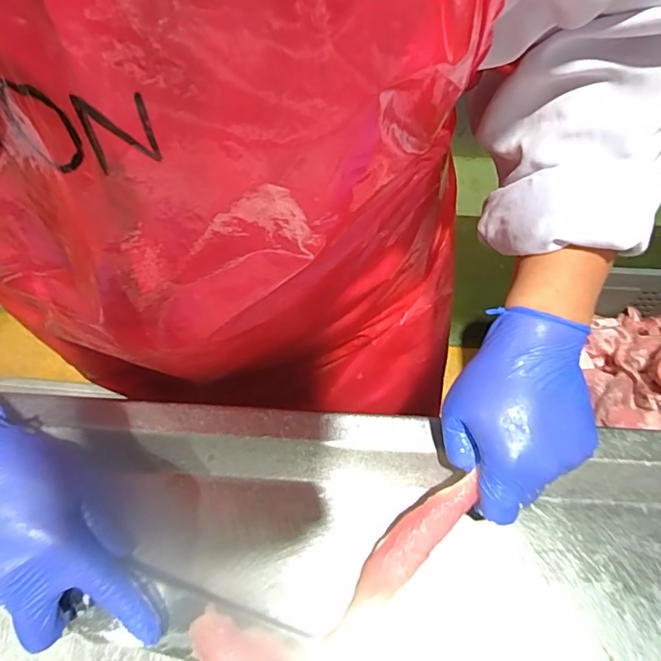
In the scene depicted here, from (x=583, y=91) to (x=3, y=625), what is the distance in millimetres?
510

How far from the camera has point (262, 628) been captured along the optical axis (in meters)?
0.30

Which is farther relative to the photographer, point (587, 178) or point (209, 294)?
point (587, 178)

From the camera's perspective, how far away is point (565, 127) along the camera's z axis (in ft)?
0.98

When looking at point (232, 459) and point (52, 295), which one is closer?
point (52, 295)

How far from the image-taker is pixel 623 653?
12.03 inches

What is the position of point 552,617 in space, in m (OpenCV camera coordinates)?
(0.150, 0.193, 0.319)

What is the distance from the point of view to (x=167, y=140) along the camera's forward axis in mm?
169

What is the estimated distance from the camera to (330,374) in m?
0.51

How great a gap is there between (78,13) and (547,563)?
0.39m

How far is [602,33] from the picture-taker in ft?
0.89

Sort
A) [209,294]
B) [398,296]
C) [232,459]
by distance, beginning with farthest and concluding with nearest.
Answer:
[398,296] > [232,459] > [209,294]

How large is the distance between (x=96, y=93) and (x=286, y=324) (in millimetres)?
214

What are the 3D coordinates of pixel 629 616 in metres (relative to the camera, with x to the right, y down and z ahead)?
(0.201, 0.191, 0.317)

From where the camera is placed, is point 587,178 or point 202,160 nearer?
point 202,160

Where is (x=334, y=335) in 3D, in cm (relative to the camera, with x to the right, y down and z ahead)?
(0.4, 0.5, 43.0)

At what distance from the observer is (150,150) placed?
170mm

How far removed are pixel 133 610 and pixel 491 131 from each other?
40.0 cm

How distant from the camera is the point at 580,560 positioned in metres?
0.33

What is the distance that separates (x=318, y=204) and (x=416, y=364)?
0.38m

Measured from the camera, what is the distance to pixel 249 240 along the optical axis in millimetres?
229

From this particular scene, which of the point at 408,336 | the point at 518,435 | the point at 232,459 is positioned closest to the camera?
the point at 518,435

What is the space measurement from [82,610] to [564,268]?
1.245 ft
